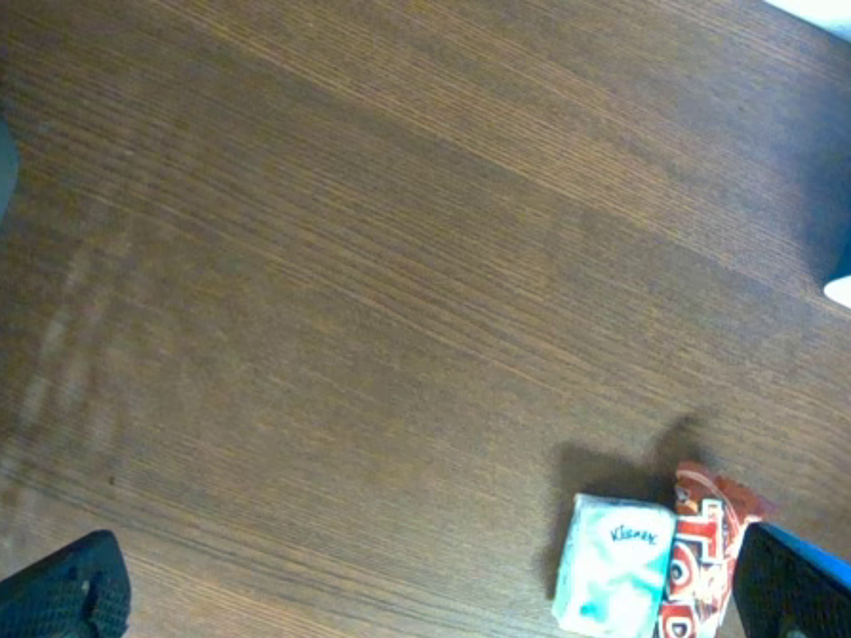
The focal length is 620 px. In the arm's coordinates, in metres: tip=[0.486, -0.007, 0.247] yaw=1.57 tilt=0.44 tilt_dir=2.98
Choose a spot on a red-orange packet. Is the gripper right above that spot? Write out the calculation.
Red-orange packet: pixel (720, 507)
Going straight down, the gripper lands at: (399, 395)
Error right in the picture ≈ 0.174 m
Error up in the picture ≈ -0.057 m
Picture right, in the arm's axes = (cos(yaw), sin(yaw)) = (cos(1.57), sin(1.57)) = (0.001, 1.000)
Picture up, in the arm's axes = (-sin(yaw), cos(yaw)) = (-1.000, 0.001)
Move = error right × picture right + error up × picture up = 0.174 × (0.001, 1.000) + (-0.057) × (-1.000, 0.001) = (0.057, 0.174) m
Goal = tip + move = (0.486, -0.007) + (0.057, 0.174) = (0.543, 0.167) m
Length of the move = √(0.057² + 0.174²) = 0.183 m
Lined up (within 0.02 m)? 0.183 ≥ 0.02, so no
